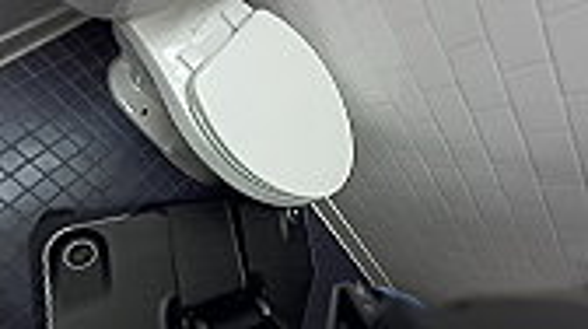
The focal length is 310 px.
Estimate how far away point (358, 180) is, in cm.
109.0
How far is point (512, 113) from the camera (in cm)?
63.3
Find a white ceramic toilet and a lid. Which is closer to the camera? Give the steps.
White ceramic toilet: pixel (222, 89), depth ≈ 59.8 cm
Lid: pixel (264, 92), depth ≈ 66.1 cm
Compare the depths: 59.8 < 66.1
Closer: white ceramic toilet
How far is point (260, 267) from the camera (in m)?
0.84
